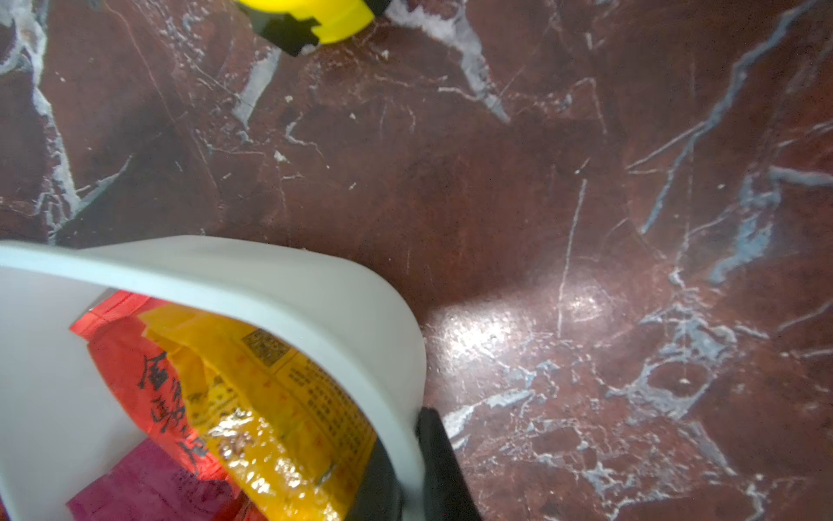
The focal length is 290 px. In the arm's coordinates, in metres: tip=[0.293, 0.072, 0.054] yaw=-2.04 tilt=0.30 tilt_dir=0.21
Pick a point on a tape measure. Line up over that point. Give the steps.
Tape measure: at (296, 24)
Where the gripper would land: (428, 349)
Offset right in the image ≈ -0.039 m
Offset up in the image ≈ 0.115 m
Image right, in the arm's axes = (cos(yaw), sin(yaw)) = (cos(-2.04), sin(-2.04)) = (-0.452, -0.892)
Image up, in the arm's axes = (-sin(yaw), cos(yaw)) = (0.892, -0.452)
Move = offset right · image right + offset up · image up = -0.039 · (-0.452, -0.892) + 0.115 · (0.892, -0.452) = (0.120, -0.017) m
Target = tip + move = (0.293, 0.072) + (0.120, -0.017) = (0.413, 0.055) m
Length of the move = √(0.120² + (-0.017)²) = 0.121 m
Lined up before the move (within 0.02 m)? 0.121 ≥ 0.02, so no
